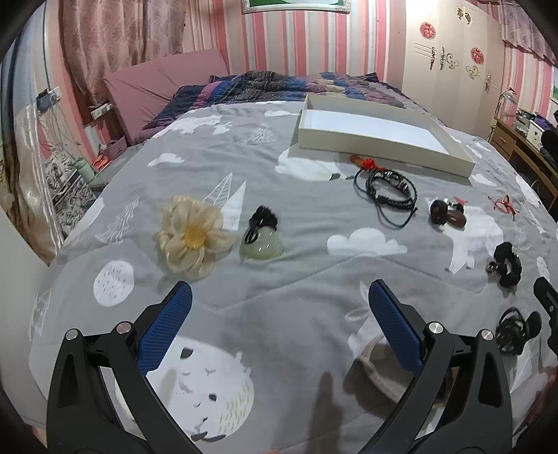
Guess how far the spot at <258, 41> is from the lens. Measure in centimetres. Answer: 208.2cm
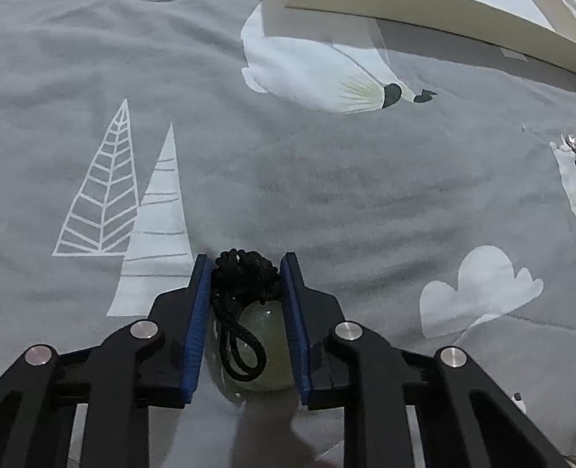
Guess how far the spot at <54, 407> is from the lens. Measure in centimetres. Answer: 5.4cm
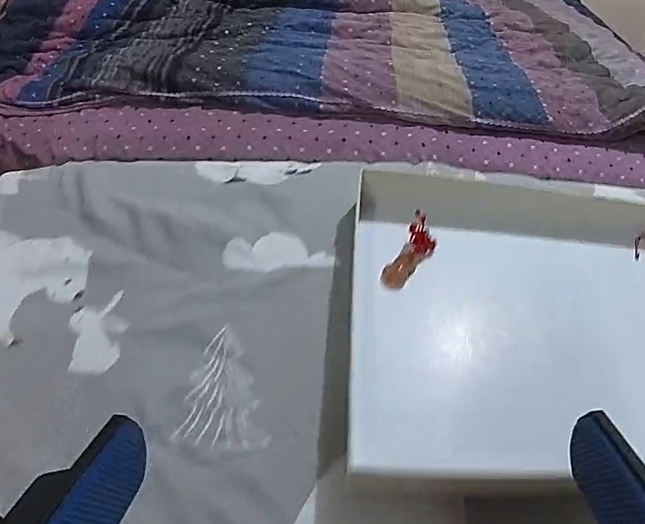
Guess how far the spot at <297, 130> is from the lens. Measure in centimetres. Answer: 101.4cm
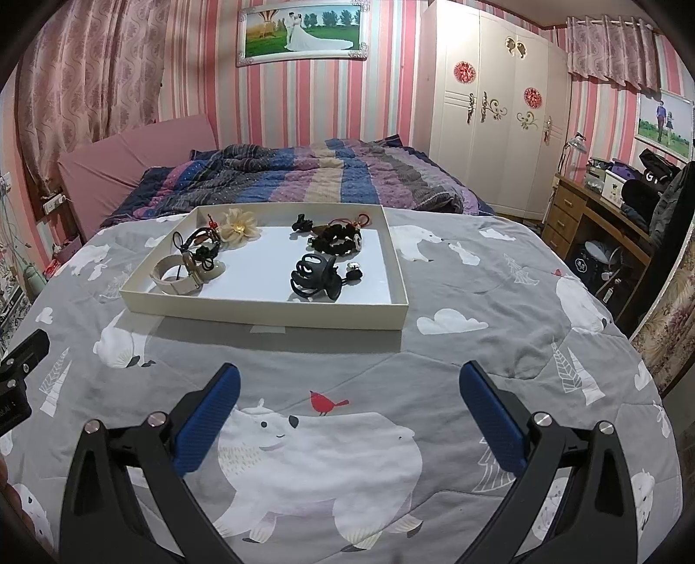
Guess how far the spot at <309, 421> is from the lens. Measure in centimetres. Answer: 18.1cm
